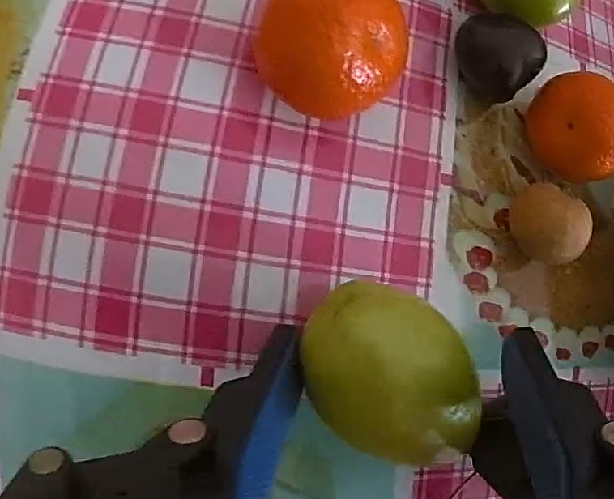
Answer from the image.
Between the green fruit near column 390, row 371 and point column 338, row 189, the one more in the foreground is the green fruit near column 390, row 371.
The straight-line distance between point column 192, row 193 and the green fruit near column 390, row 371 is 6.9cm.
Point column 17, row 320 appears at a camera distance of 11.6cm.
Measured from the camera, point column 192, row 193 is 13.1cm away.
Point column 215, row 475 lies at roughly 7.8cm from the camera.
